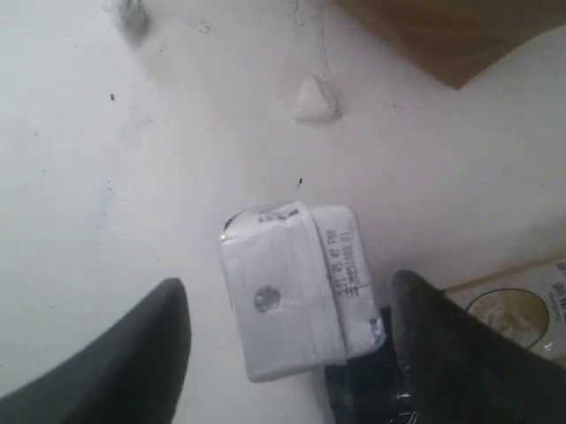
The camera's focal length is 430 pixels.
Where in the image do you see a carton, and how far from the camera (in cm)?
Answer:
(296, 292), 12.5 centimeters
